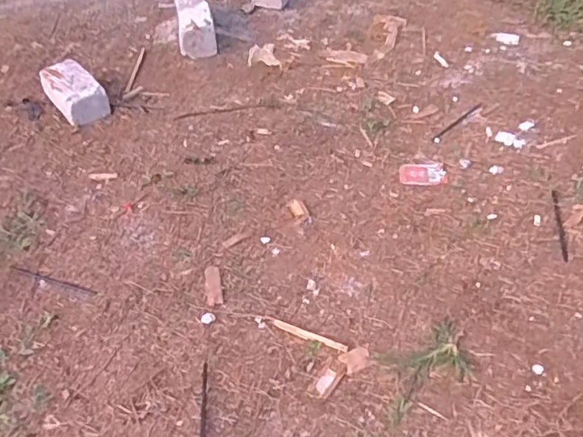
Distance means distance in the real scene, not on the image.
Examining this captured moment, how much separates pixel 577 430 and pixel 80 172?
101.0cm

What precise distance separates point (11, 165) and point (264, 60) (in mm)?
691

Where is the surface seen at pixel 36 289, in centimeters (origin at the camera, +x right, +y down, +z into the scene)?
(-44.7, 12.4, 93.5)

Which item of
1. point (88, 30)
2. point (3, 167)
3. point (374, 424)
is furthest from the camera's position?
point (88, 30)

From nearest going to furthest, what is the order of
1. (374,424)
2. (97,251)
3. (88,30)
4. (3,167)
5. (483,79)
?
1. (374,424)
2. (97,251)
3. (3,167)
4. (483,79)
5. (88,30)

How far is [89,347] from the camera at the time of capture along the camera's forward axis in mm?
850

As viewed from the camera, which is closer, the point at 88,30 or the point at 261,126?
the point at 261,126

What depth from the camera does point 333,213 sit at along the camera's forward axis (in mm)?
1042

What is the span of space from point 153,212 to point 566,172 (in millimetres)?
814

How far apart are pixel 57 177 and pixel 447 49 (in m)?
1.035

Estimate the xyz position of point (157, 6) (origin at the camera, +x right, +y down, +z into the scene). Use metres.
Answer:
(-0.411, -0.651, 1.659)

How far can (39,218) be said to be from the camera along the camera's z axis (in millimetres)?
1058

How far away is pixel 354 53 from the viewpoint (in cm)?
148.5

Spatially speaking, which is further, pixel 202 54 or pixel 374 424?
pixel 202 54

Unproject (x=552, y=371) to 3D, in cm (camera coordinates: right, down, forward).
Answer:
(36.7, 21.6, 78.7)

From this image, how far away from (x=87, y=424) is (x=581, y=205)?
0.919 metres

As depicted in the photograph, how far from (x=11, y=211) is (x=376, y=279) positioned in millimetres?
726

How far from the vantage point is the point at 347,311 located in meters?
0.880

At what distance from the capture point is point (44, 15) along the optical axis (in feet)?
5.303

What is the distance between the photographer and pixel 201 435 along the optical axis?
2.423 ft

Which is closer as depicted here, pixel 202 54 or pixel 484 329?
pixel 484 329

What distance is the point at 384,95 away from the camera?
1362 mm

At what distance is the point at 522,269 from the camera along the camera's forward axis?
0.930 meters
